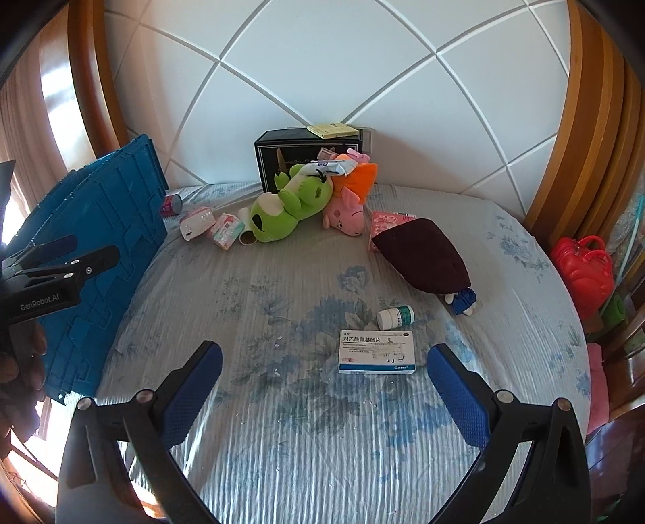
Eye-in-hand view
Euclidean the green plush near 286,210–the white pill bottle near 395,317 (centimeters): 30.9
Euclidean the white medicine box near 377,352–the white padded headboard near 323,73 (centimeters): 68.6
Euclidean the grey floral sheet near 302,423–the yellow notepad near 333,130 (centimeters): 64.2
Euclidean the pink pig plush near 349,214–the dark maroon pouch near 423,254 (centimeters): 19.2
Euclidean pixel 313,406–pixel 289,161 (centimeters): 56.9
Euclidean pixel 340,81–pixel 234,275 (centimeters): 57.8
